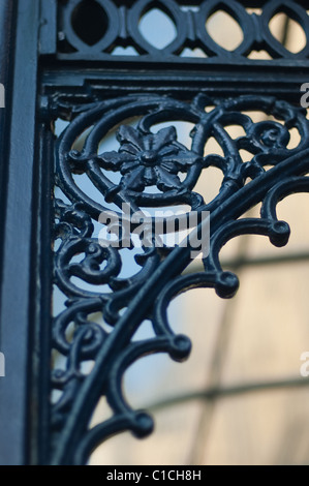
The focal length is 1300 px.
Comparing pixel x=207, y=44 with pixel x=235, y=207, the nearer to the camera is pixel x=235, y=207.
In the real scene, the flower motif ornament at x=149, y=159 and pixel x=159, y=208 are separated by 5 cm, point to point.
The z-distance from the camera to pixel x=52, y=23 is 139 cm.
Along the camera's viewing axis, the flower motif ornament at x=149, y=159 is 126 cm out.
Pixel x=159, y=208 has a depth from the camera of 124 cm.
